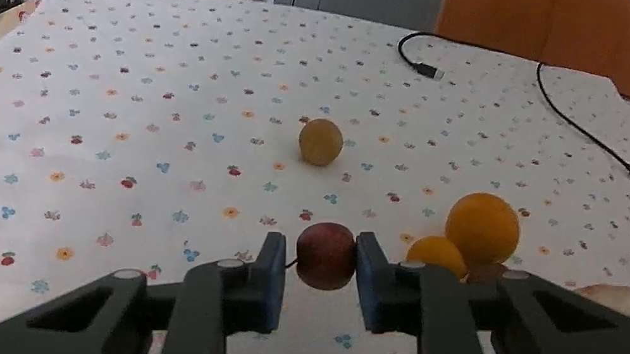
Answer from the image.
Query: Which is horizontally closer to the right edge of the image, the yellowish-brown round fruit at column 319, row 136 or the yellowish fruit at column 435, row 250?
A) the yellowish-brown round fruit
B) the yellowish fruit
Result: B
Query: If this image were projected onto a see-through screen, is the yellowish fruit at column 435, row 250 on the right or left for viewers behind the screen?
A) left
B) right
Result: A
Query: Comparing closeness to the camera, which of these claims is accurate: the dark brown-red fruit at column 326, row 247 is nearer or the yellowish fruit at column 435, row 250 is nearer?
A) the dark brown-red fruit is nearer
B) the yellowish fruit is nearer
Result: A
